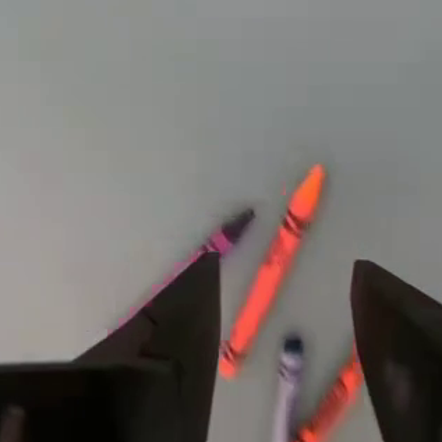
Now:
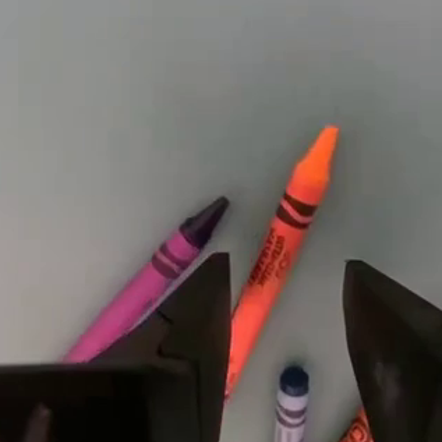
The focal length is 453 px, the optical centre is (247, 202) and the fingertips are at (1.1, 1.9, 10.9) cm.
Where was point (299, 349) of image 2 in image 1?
[298, 321]
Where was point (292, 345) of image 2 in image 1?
[293, 318]
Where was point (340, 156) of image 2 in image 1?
[327, 187]
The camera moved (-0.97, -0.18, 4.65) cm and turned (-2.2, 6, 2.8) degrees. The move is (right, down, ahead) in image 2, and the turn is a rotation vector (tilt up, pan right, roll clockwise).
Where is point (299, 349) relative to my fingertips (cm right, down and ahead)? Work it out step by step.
Match in image 1: (298, 321)
Lens distortion: small
Without the rotation = (298, 321) rotated by (2.2, -6, -2.8) degrees = (255, 300)
Shift in y = 300 - 349 = -49 px
Pixels from centre = 300 - 202 = 98 px
Depth = (focal length * move down - pixels from centre * move ahead) / shift = (453 * (-0.18) - 98 * 4.65) / (-49) = (-81.54 - 455.7) / (-49) = -537.24 / (-49) = 11.0 cm
Right of the camera = (x - centre x) * depth / focal length = (299 - 247) * 11.0 / 453 = 1.3 cm
Down from the camera = (y - centre y) * depth / focal length = (349 - 202) * 11.0 / 453 = 3.6 cm
From the fingertips = (right, down, depth) - fingertips = (1.3, 3.6, 11.0) - (1.1, 1.9, 10.9) = (0.2, 1.7, 0.1) cm
If I closed now, would that point be between the fingertips? maybe
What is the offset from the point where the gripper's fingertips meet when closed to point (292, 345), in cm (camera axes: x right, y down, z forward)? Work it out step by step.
Match in image 1: (293, 318)
Lens distortion: small
Without the rotation = (293, 318) rotated by (2.2, -6, -2.8) degrees = (250, 298)
Shift in y = 298 - 345 = -47 px
Pixels from centre = 298 - 202 = 96 px
Depth = (focal length * move down - pixels from centre * move ahead) / shift = (453 * (-0.18) - 96 * 4.65) / (-47) = (-81.54 - 446.4) / (-47) = -527.94 / (-47) = 11.2 cm
Right of the camera = (x - centre x) * depth / focal length = (292 - 247) * 11.2 / 453 = 1.1 cm
Down from the camera = (y - centre y) * depth / focal length = (345 - 202) * 11.2 / 453 = 3.5 cm
From the fingertips = (right, down, depth) - fingertips = (1.1, 3.5, 11.2) - (1.1, 1.9, 10.9) = (0.0, 1.6, 0.3) cm
If I closed now, would that point be between the fingertips? maybe
